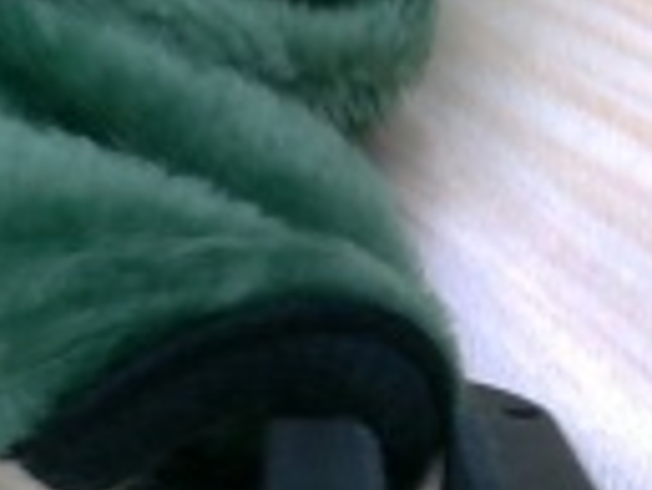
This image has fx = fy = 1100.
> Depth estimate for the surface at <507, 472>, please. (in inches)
3.3in.
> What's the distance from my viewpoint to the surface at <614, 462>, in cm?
12.3cm.
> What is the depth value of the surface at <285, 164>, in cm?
10.1cm.
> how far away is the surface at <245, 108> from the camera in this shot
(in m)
0.102m.
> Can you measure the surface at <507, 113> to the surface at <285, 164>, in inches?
2.2in.
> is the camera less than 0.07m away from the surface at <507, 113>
No.
